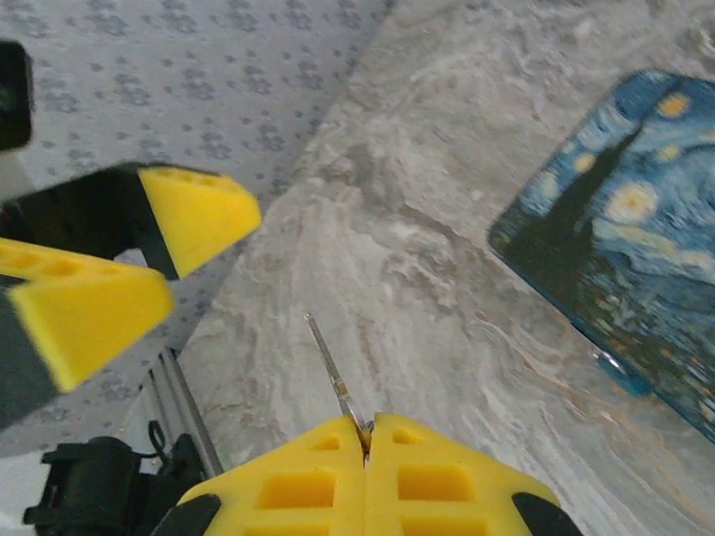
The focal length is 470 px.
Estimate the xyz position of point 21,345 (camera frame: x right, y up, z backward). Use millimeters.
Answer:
(-93, -22, -130)

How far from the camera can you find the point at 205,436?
0.553m

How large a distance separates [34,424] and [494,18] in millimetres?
806

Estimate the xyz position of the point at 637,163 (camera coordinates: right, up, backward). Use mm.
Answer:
(139, 52, -230)

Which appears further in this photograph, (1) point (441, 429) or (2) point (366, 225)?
(2) point (366, 225)

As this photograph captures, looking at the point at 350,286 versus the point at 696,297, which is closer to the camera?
the point at 696,297

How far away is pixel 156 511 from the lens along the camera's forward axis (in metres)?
0.452

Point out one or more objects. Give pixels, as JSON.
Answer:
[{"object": "key", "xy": [332, 376]}]

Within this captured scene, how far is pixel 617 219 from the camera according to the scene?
22.5 cm

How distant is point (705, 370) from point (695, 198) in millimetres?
77

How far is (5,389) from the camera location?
13.2cm

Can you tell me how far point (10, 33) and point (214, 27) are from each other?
0.774 feet

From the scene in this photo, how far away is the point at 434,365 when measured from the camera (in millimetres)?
361

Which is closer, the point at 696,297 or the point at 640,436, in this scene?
the point at 696,297

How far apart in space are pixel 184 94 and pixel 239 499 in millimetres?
683

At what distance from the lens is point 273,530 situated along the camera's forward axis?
0.059m

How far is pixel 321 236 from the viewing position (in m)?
0.556

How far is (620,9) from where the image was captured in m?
0.380
